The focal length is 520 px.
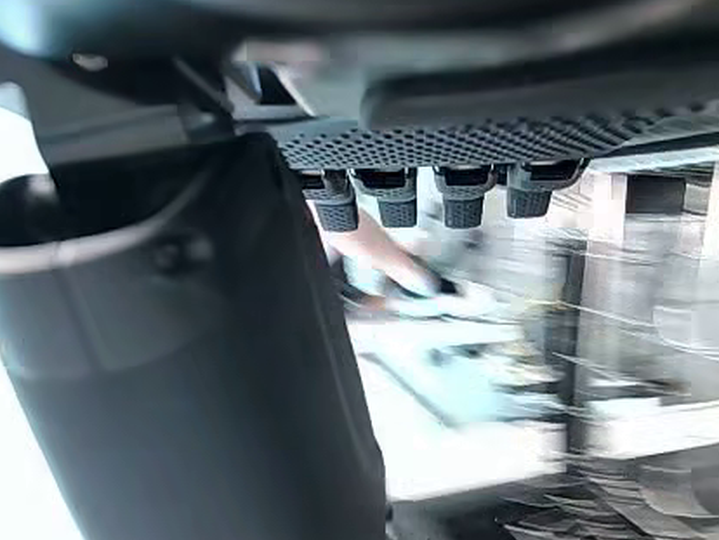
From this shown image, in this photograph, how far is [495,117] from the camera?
0.062 m

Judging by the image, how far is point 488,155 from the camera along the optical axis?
3.49 inches

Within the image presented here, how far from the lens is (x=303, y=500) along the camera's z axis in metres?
0.059

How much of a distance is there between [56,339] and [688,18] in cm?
6.3

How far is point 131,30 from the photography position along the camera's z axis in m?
0.048

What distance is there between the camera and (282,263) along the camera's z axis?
5.7cm

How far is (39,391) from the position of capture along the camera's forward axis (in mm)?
52

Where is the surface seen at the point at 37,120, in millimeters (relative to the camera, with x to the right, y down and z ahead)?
(-28, -13, 52)

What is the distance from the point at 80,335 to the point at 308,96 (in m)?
0.032

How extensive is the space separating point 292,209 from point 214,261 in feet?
0.045

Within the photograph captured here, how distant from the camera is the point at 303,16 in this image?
0.152 ft

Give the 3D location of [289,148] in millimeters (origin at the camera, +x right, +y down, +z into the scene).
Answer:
(-10, -17, 80)

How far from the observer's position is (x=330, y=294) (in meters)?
0.069

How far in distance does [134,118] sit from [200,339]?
0.020 metres

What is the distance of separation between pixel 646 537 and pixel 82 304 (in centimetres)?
51.2

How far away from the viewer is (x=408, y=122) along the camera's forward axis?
6.2 centimetres

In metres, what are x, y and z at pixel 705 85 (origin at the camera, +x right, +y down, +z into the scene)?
(0.038, -0.020, 0.055)
